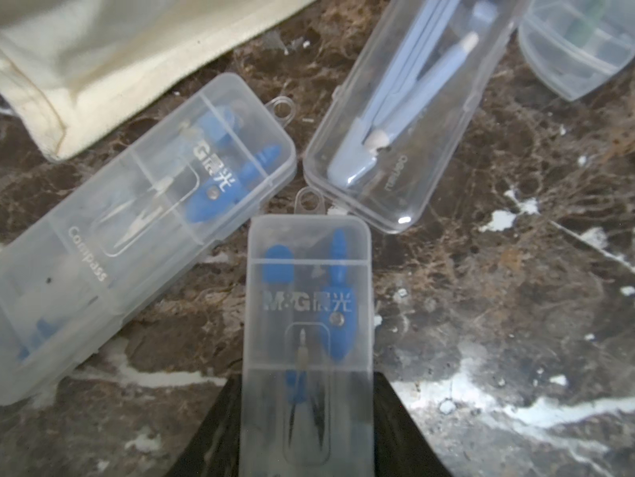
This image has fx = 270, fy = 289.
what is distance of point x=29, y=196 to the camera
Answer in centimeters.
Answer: 10.3 cm
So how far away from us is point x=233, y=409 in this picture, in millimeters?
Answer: 78 mm
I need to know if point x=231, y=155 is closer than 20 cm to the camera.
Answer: Yes
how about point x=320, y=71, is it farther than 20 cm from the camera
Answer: No
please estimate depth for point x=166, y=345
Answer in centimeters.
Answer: 9.8 cm
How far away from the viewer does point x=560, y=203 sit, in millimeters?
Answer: 109 mm
